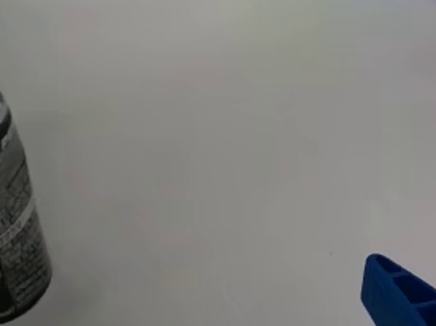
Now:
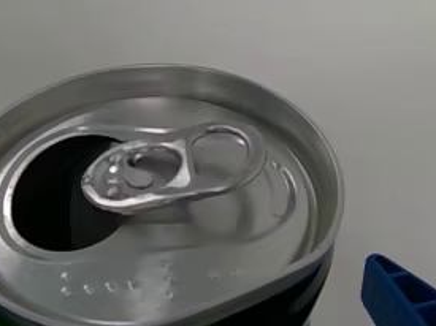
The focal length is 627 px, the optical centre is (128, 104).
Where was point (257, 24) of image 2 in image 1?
[83, 43]
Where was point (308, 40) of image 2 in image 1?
[113, 50]
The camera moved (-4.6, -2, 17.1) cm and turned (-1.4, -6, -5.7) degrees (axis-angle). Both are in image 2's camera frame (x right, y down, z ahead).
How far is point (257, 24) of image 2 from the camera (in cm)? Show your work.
Same point in image 1: (83, 43)
Lens distortion: small
With the camera's turn undone = (83, 43) rotated by (1.4, 6, 5.7) degrees = (156, 27)
Disparity in x = 156 - 257 = -101 px
Pixels from centre = 156 - 128 = 28 px
Depth = (focal length * move right - pixels from centre * move ahead) / disparity = (627 * (-4.6) - 28 * 17.1) / (-101) = (-2884.2 - 478.8) / (-101) = -3363 / (-101) = 33.3 cm
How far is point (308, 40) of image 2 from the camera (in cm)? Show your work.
Same point in image 1: (113, 50)
Lens distortion: small
With the camera's turn undone = (113, 50) rotated by (1.4, 6, 5.7) degrees = (185, 36)
Disparity in x = 185 - 308 = -123 px
Pixels from centre = 185 - 128 = 57 px
Depth = (focal length * move right - pixels from centre * move ahead) / disparity = (627 * (-4.6) - 57 * 17.1) / (-123) = (-2884.2 - 974.7) / (-123) = -3858.9 / (-123) = 31.4 cm
